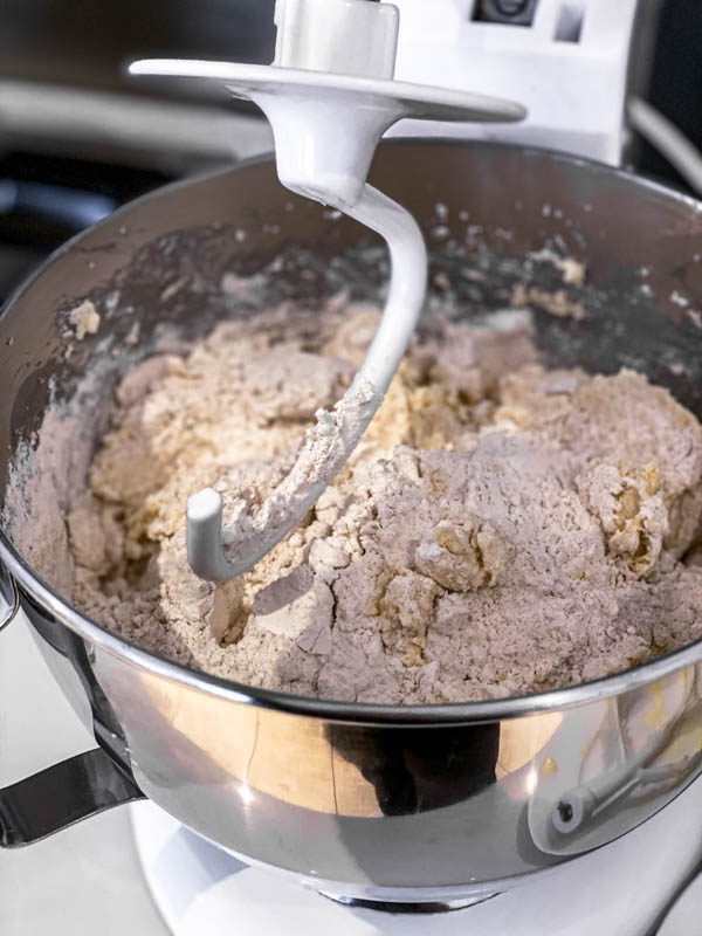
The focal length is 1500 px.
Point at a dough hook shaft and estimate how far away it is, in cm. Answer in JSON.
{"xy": [331, 426], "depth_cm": 40.3}
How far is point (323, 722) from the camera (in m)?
0.317
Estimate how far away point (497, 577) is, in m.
0.391
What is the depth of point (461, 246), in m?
0.519
